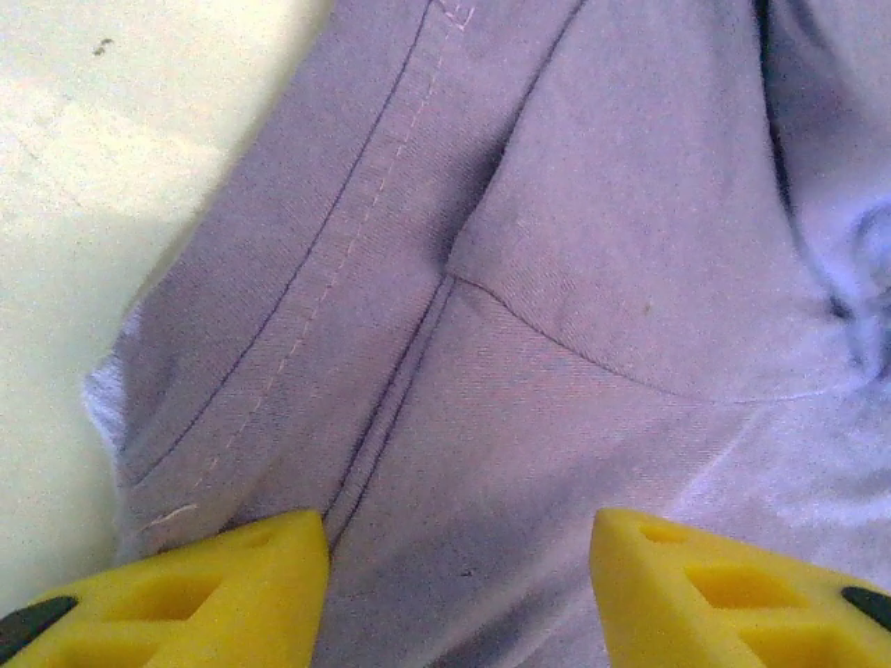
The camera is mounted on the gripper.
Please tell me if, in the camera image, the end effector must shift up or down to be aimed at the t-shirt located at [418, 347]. up
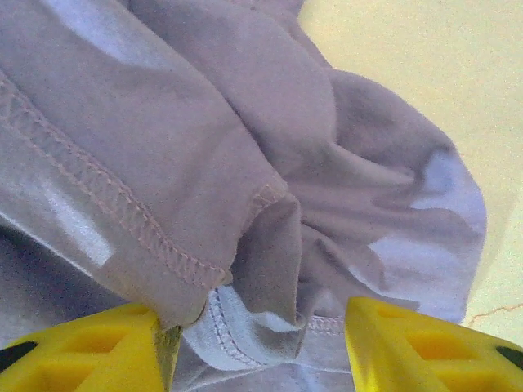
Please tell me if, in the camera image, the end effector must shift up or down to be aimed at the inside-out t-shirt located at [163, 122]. up
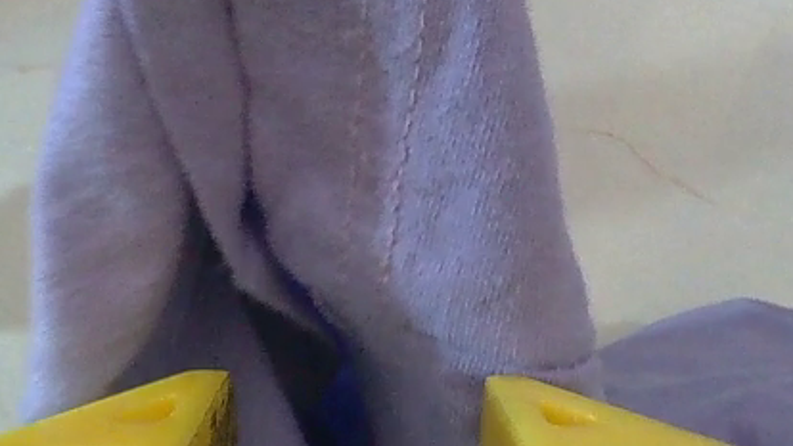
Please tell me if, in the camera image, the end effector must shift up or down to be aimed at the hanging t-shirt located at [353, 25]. up
